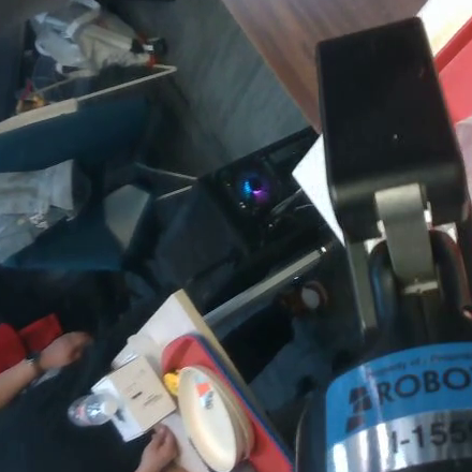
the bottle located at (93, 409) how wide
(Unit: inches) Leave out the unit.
2.9
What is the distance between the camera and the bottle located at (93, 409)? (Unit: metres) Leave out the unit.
1.402
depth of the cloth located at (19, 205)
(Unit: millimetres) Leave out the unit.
1869
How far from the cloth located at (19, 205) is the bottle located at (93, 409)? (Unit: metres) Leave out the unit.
0.757
